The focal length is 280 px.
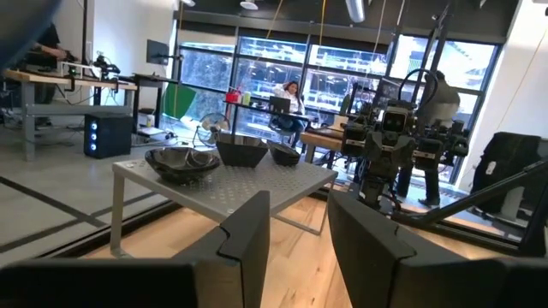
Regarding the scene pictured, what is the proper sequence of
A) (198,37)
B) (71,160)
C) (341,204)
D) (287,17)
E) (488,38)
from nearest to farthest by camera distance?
1. (341,204)
2. (71,160)
3. (488,38)
4. (287,17)
5. (198,37)

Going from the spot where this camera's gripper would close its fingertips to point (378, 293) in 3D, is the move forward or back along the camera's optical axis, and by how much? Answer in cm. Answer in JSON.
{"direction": "back", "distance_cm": 4.2}

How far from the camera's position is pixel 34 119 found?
267.7 cm

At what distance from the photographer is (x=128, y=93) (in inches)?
146.77

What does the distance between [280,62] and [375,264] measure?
437.6 centimetres

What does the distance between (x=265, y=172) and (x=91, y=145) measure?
3358 mm

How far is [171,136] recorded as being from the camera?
4390mm

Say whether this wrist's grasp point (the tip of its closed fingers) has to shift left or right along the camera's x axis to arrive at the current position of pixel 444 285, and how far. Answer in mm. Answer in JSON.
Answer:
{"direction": "right", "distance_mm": 17}

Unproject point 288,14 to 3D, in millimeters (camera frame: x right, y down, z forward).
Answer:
(192, -2087, 4031)

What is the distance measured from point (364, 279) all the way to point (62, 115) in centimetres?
369.2

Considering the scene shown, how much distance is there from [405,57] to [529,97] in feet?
4.778

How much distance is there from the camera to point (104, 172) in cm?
277.0

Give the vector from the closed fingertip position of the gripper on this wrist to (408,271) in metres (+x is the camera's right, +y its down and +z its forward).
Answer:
(0.016, 0.004, -0.054)

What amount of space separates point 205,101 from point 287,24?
1.792 meters

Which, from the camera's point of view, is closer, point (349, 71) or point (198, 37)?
point (349, 71)

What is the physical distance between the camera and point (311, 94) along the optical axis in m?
4.118

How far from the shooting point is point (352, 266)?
0.082 metres

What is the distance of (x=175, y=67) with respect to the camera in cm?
449.7

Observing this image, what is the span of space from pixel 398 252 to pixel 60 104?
3.664 meters

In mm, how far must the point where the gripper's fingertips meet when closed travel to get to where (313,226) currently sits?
515

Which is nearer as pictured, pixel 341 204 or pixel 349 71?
pixel 341 204

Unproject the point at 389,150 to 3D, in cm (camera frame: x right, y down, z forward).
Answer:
(23.0, -1.4, 56.3)

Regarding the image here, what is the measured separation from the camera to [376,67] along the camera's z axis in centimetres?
377.2

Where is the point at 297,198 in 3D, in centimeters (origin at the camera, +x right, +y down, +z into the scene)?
(3.0, 5.8, 38.0)

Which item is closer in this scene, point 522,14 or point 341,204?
point 341,204

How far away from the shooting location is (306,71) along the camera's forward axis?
13.423ft

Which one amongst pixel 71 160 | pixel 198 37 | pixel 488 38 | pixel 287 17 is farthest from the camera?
pixel 198 37
